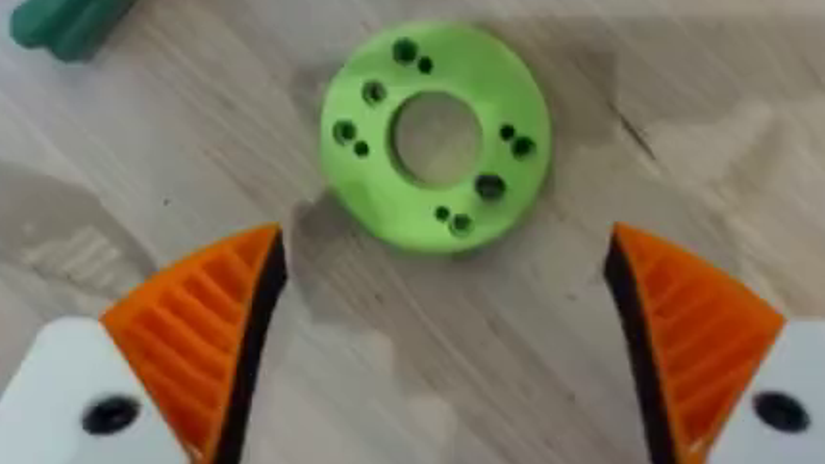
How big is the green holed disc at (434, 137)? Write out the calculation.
Physical size ≈ 8.7 cm
Endpoints: (322, 137), (550, 137)
Size in pixels = 550 - 322 = 228 px
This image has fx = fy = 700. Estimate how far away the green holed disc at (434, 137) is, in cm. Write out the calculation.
Distance from the camera = focal length * physical size / size in pixels = 700 * 8.7 / 228 = 26.7 cm
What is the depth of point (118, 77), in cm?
29.1
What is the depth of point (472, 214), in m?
0.274
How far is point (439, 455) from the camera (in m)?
0.317
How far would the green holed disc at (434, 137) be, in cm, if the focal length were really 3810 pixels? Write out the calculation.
Distance from the camera = focal length * physical size / size in pixels = 3810 * 8.7 / 228 = 145.4 cm
